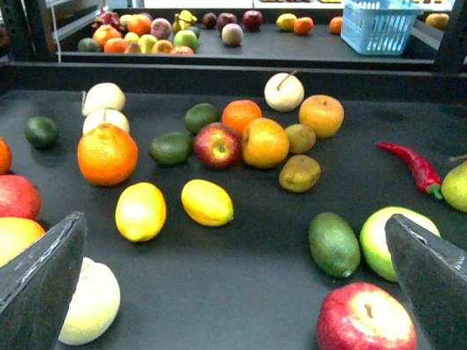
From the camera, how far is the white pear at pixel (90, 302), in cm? That's 33.6 centimeters.
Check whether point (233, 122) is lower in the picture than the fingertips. No.
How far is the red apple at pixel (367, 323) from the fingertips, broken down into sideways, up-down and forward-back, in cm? Approximately 13.2 centimeters right, 21.0 centimeters down and 10.6 centimeters forward.
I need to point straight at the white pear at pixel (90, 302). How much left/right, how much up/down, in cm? Approximately 11.9 centimeters left and 22.9 centimeters down.
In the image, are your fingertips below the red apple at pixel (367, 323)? No.
